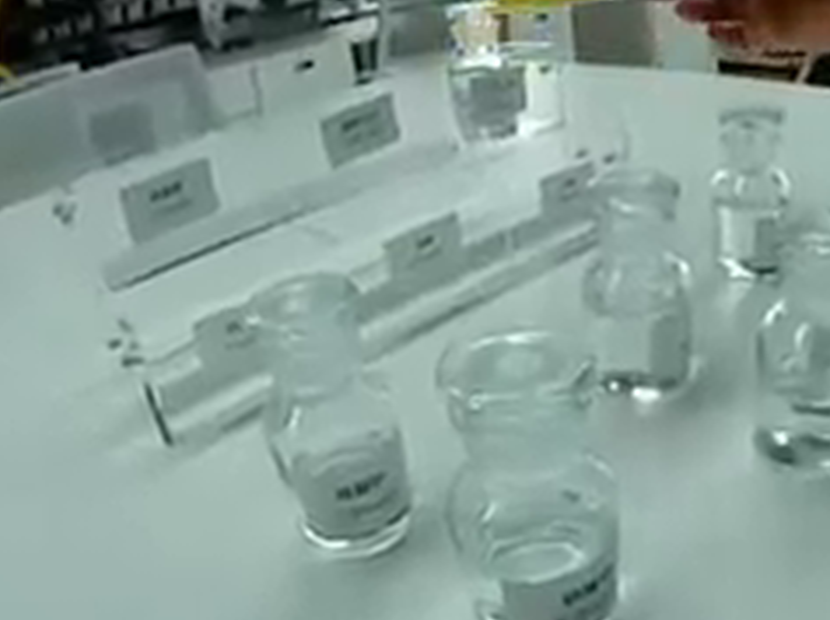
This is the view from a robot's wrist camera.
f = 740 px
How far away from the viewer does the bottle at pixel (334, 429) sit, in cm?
22.7 centimeters
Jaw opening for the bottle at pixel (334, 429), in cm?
4.2 centimeters
